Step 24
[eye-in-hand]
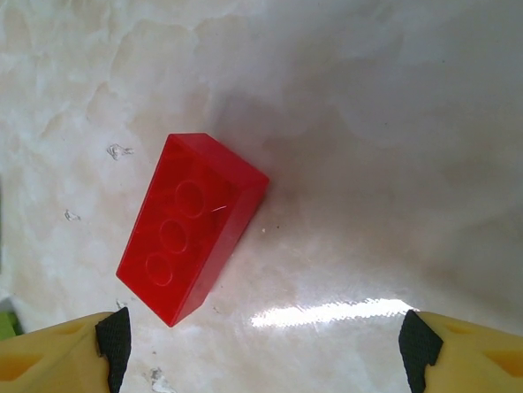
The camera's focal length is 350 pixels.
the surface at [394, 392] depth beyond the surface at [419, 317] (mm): 33
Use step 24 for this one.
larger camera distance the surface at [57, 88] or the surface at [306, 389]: surface at [57, 88]
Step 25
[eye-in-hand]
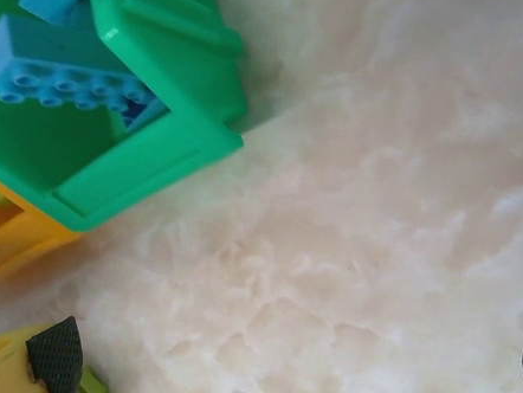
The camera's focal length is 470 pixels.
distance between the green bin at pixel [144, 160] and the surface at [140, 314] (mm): 108
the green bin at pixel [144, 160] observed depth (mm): 210
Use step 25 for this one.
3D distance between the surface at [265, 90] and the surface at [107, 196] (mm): 92
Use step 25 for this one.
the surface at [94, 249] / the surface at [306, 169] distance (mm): 169
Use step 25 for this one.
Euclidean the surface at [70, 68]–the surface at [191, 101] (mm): 58
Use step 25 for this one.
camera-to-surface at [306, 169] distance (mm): 203
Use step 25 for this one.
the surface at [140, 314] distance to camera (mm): 276
